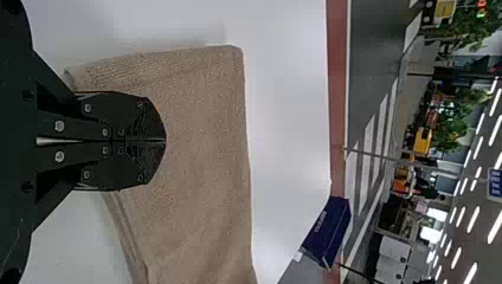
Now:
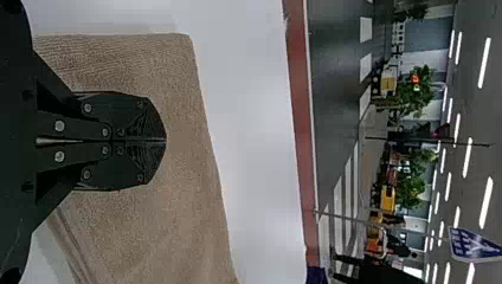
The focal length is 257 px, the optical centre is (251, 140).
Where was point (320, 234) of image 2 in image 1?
[347, 171]
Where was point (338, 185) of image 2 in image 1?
[370, 123]
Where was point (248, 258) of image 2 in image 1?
[267, 161]
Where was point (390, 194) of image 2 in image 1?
[425, 137]
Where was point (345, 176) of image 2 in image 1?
[379, 115]
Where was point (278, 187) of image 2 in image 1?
[305, 91]
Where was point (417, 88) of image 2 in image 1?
[481, 14]
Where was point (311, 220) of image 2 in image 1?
[339, 156]
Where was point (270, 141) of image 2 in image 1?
[297, 31]
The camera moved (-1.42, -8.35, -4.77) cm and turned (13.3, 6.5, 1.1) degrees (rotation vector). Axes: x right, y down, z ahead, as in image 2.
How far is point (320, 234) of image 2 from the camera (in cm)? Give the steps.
Match in image 1: (347, 171)
Lens distortion: small
Corrected for the turn = (347, 171) rotated by (-13.3, -6.5, -1.1) degrees = (320, 230)
Shift in y = 230 − 234 = -4 px, too small to triangulate
Depth ≈ 404.7 cm
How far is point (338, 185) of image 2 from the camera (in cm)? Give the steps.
Match in image 1: (370, 123)
Lens distortion: small
Corrected for the turn = (370, 123) rotated by (-13.3, -6.5, -1.1) degrees = (337, 181)
Shift in y = 181 − 185 = -4 px, too small to triangulate
Depth ≈ 488.8 cm
